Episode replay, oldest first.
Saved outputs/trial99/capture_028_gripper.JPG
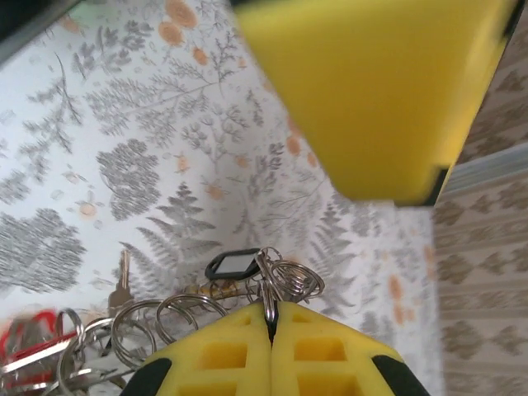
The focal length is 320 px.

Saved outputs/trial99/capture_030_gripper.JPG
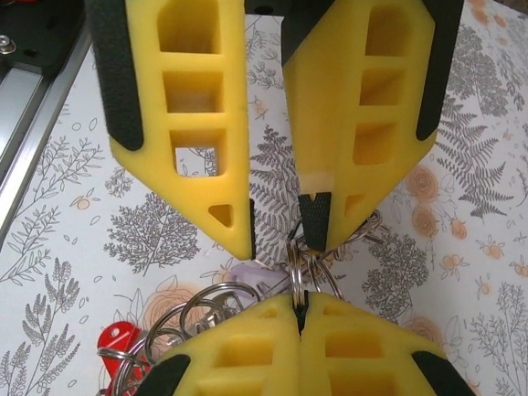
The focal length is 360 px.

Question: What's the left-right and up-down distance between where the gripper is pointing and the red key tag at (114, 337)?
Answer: 11.2 cm left and 11.1 cm down should do it.

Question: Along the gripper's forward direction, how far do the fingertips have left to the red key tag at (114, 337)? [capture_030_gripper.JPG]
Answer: 8.8 cm forward.

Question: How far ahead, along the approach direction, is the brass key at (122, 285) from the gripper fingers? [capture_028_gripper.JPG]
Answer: 12.4 cm in the pointing direction.

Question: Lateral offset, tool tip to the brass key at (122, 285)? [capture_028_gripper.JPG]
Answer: 11.0 cm left to line up with the brass key at (122, 285).

